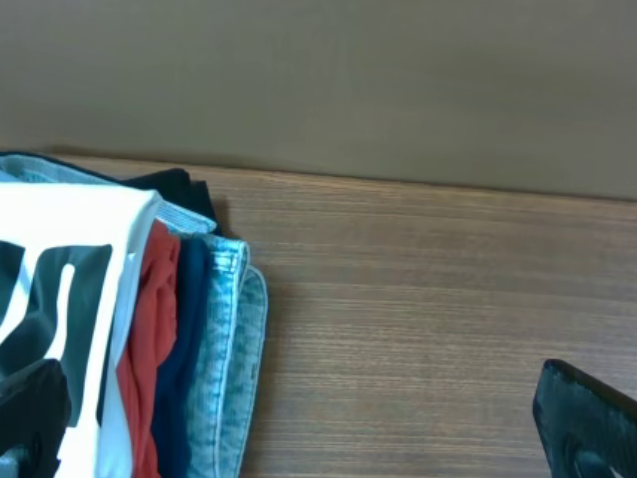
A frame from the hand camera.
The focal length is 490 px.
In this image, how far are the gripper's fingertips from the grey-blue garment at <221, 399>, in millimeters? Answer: 220 millimeters
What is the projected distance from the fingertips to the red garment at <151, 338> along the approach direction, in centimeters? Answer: 13.3 centimeters
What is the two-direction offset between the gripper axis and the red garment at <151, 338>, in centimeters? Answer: 8.3 centimeters to the left / 10.4 centimeters down
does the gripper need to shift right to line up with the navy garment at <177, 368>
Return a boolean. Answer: False
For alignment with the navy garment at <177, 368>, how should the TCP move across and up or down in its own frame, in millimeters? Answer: 74 millimeters to the left / 133 millimeters down
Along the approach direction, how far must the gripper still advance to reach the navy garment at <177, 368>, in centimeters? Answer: 14.1 centimeters
